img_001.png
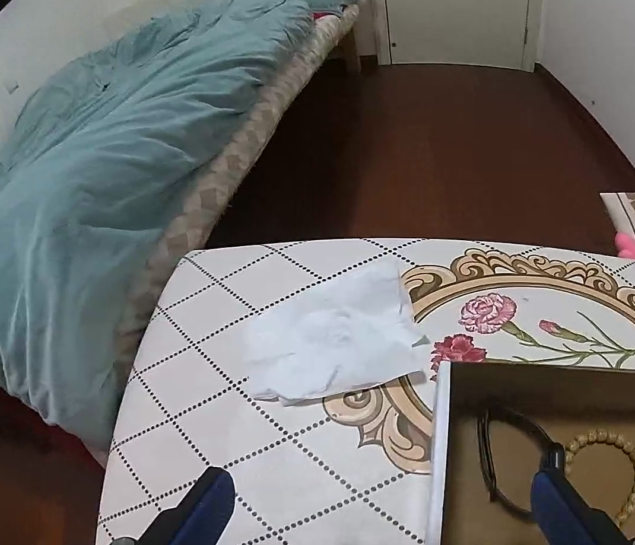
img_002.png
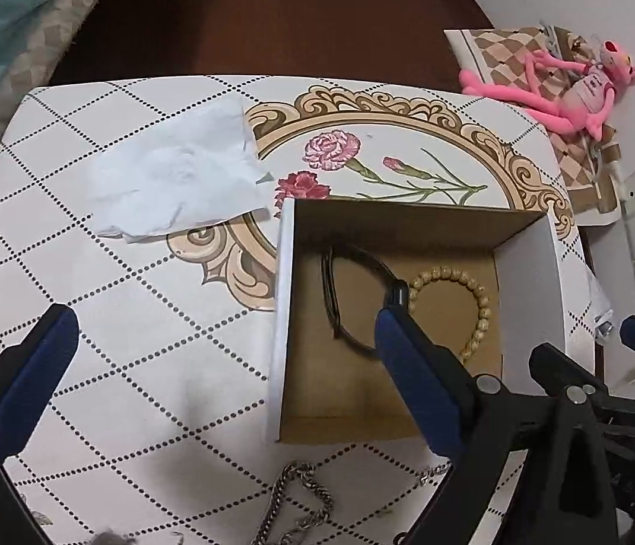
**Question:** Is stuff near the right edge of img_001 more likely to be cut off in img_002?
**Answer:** No.

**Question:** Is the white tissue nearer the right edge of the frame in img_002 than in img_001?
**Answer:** No.

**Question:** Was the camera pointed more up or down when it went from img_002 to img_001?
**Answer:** Up.

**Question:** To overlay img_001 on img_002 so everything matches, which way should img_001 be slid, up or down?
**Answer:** Up.

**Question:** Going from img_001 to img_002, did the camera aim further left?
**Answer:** No.

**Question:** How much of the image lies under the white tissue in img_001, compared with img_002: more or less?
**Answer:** Less.

